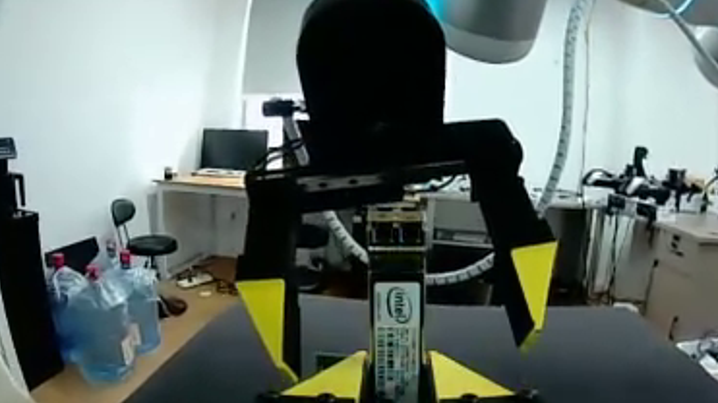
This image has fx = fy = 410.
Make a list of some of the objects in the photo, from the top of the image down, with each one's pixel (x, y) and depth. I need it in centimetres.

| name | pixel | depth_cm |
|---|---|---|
| black computer monitor | [221, 148] | 308.3 |
| white desk | [208, 216] | 317.1 |
| black stool | [151, 247] | 197.5 |
| clear plastic water bottle | [140, 283] | 157.6 |
| clear plastic water bottle | [64, 283] | 132.3 |
| clear plastic water bottle | [107, 353] | 131.6 |

